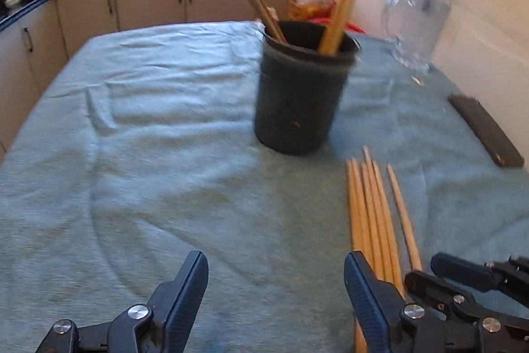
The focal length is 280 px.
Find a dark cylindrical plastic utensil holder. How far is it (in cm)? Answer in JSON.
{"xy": [302, 84], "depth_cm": 19.5}
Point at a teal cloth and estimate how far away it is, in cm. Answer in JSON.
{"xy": [139, 162], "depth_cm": 22.2}
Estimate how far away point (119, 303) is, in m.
0.145
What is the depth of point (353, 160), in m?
0.253
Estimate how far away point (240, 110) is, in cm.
28.4
